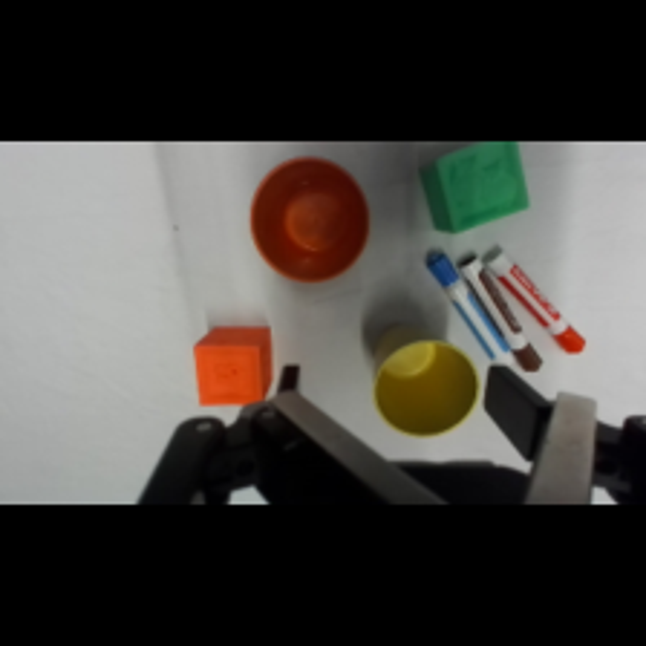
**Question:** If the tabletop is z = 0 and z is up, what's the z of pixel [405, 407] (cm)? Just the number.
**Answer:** 4.2

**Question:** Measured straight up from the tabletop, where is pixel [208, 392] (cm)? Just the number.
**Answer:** 5.2

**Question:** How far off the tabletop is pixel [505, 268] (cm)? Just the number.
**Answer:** 1.6

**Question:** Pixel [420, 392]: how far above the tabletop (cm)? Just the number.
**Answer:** 2.5

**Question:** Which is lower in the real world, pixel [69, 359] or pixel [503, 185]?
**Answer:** pixel [69, 359]

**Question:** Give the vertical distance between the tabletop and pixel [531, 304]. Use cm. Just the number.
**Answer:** 1.5

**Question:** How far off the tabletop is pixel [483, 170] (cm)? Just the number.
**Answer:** 5.0

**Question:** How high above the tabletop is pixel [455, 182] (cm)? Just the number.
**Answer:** 5.0

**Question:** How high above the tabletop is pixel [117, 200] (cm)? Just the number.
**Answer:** 0.0

